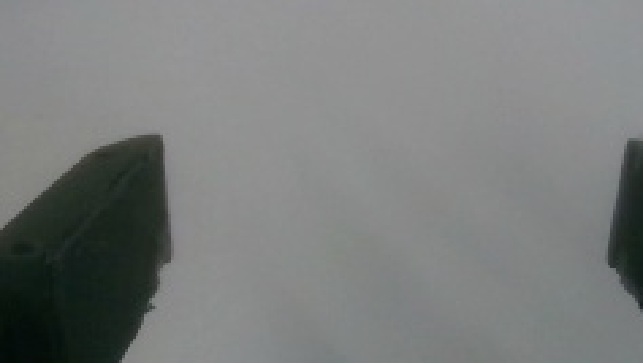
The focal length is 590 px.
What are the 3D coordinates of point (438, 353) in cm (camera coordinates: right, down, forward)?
(3.7, 5.4, 19.0)

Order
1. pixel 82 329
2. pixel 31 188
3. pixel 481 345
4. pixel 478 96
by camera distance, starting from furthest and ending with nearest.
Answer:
pixel 478 96
pixel 31 188
pixel 481 345
pixel 82 329

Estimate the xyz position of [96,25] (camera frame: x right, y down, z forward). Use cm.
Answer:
(-10.4, -7.3, 27.1)

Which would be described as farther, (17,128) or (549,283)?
(17,128)

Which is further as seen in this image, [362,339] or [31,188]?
[31,188]

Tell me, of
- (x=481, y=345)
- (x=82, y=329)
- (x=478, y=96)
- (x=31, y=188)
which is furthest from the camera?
(x=478, y=96)

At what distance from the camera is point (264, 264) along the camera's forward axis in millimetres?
207

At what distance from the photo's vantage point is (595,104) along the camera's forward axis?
24.2cm

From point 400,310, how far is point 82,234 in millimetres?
143

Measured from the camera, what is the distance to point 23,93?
0.818 ft

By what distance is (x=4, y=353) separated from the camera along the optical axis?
2.68 inches

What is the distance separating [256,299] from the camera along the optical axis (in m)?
0.20

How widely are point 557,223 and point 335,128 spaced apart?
3.59 inches

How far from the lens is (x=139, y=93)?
9.77 inches

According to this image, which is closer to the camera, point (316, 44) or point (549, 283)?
point (549, 283)

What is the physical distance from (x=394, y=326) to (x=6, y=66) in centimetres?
19.9

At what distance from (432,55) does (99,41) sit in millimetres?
151

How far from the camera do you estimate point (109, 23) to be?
0.27 m

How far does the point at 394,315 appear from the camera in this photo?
0.20m

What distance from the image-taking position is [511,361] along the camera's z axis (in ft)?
0.62

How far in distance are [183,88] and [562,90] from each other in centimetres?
16.2

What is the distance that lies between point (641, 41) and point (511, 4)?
61 mm

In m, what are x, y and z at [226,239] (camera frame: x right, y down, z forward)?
(-0.033, 0.020, 0.212)
